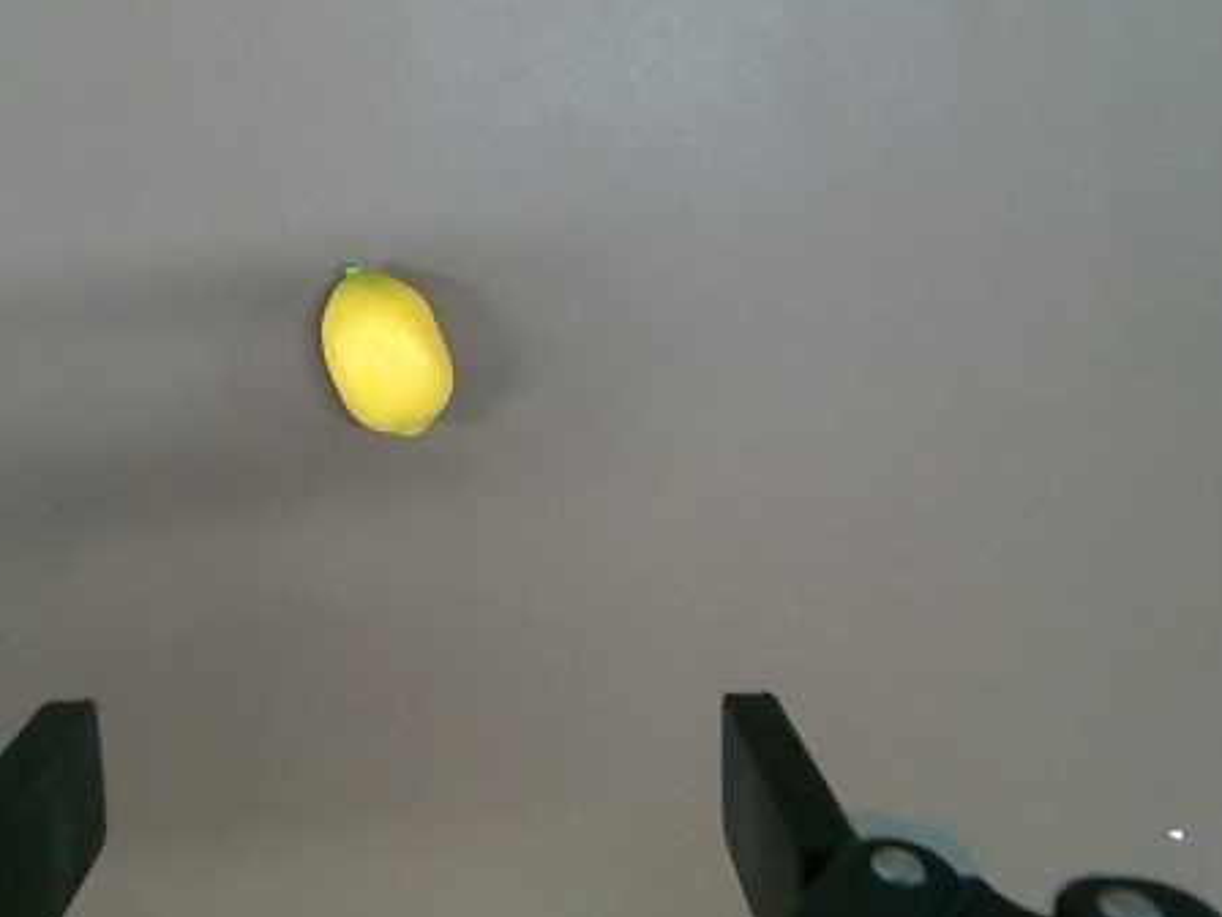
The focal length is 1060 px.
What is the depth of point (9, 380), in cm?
58.5
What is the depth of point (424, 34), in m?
0.552
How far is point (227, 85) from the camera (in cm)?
55.6
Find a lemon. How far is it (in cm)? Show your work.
Pixel: (383, 342)
Edge pixels: (352, 269), (417, 432)
Span in pixels = sqrt((417 - 352)^2 + (432 - 269)^2) = 175 px
Physical span: about 8.9 cm
Depth = focal length * physical span / span in pixels = 1060 * 8.9 / 175 = 53.9 cm
